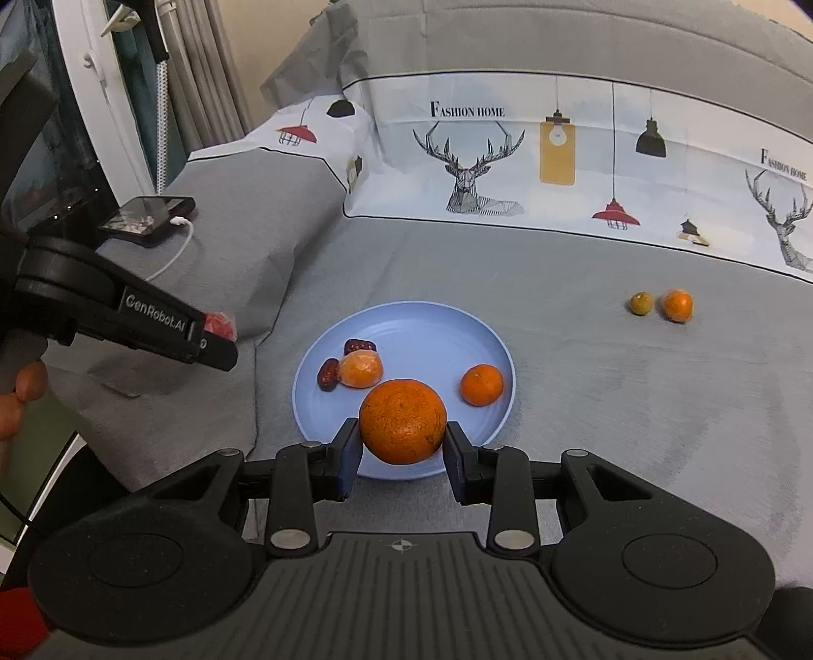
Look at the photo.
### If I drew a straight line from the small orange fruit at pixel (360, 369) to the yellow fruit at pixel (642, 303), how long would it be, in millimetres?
313 mm

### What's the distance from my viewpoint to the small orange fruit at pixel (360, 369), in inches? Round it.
13 in

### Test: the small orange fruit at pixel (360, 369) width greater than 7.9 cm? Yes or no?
No

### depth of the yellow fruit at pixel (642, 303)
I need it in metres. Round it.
0.36 m

